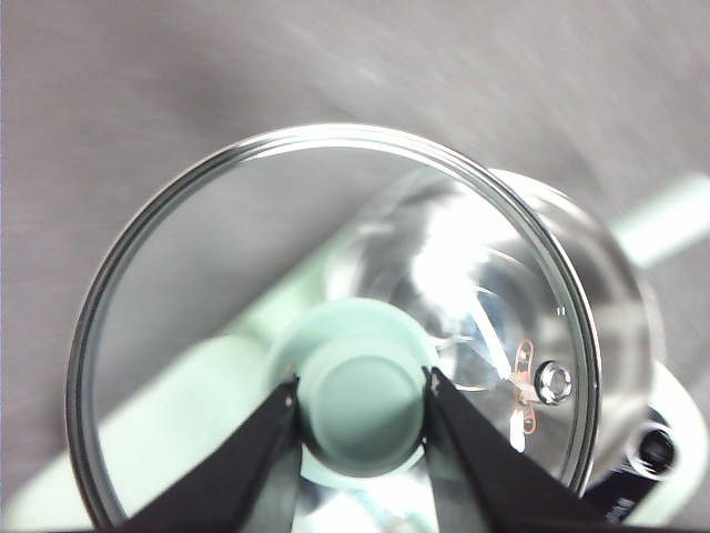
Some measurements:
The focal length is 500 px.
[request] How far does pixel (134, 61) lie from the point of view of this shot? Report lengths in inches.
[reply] About 15.7 in from the camera.
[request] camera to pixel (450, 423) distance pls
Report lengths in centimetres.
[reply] I'd estimate 9.3 cm.
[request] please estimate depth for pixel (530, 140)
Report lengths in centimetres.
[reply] Pixel (530, 140) sits about 40.9 cm away.
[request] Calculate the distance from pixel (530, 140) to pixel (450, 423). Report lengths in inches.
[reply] My estimate is 14.3 in.
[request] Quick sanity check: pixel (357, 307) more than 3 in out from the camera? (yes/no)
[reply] yes
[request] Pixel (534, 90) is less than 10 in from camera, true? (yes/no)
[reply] no
